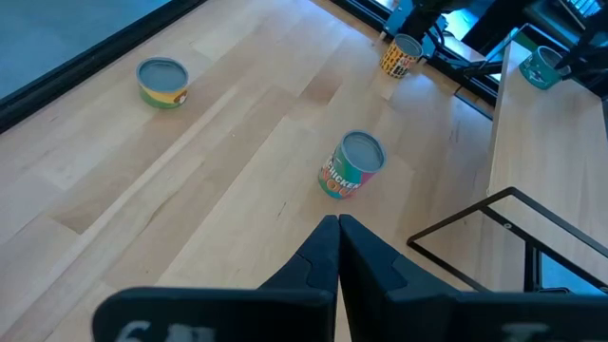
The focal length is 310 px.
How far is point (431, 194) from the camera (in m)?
0.518
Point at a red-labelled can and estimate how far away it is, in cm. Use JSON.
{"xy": [351, 164], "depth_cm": 38.5}
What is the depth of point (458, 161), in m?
0.582
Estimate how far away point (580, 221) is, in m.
0.376
